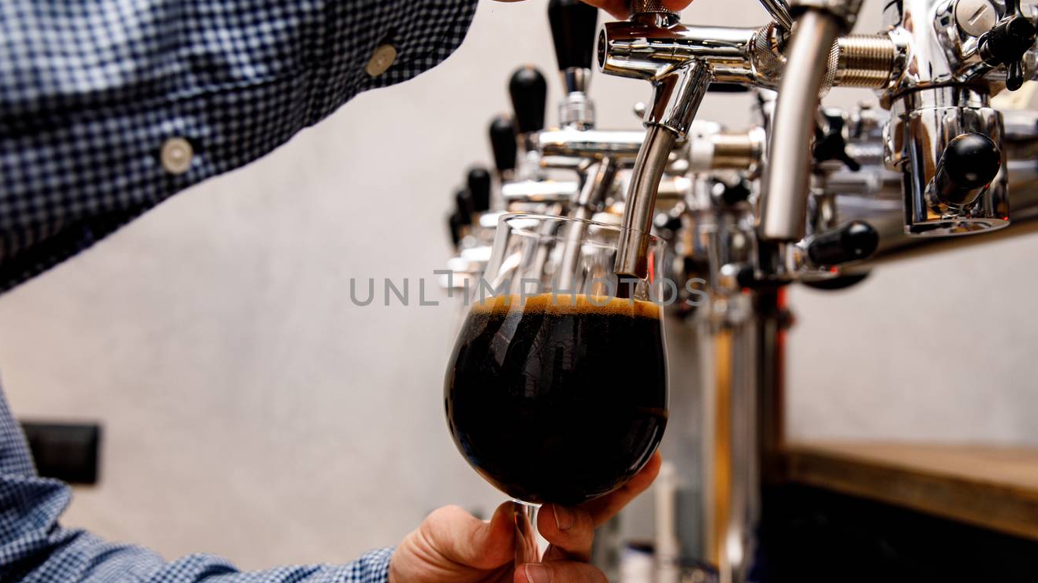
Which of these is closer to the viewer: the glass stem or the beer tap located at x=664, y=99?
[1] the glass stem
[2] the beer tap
2
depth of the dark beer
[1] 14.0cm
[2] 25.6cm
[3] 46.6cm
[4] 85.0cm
3
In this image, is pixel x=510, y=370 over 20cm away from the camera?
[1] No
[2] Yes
2
